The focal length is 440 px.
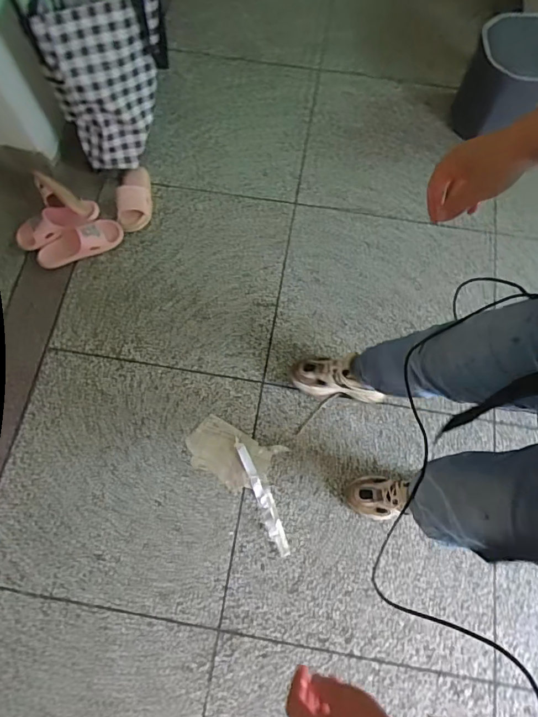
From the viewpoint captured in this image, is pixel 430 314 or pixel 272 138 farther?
pixel 272 138

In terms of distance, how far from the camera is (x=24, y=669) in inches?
38.53

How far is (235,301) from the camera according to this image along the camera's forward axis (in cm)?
127.1

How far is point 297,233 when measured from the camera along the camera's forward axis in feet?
4.396

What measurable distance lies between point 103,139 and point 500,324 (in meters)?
1.191

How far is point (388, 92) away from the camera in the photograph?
1.498m

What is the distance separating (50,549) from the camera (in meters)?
1.060

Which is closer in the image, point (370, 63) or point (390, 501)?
point (390, 501)

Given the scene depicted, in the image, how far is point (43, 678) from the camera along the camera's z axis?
972 millimetres

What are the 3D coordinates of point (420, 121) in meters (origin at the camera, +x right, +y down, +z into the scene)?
(0.505, -0.791, 1.456)

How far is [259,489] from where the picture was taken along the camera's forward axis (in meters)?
1.101

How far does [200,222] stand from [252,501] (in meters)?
0.836

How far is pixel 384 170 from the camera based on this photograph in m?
1.396

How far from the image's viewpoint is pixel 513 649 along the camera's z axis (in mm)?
1013

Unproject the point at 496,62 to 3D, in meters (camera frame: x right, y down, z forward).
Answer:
(0.631, -0.821, 1.210)

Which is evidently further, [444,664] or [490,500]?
[444,664]

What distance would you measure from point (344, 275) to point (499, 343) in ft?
2.476

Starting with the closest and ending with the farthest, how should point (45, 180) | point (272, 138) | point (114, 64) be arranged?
1. point (114, 64)
2. point (45, 180)
3. point (272, 138)

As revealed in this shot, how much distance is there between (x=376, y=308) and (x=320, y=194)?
415 mm

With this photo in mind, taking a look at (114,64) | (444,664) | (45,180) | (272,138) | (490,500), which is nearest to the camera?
(490,500)

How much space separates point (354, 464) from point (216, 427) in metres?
0.372

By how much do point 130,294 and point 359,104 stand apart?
99.4 centimetres

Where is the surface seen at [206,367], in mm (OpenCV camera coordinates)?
(-173, 25, 1206)
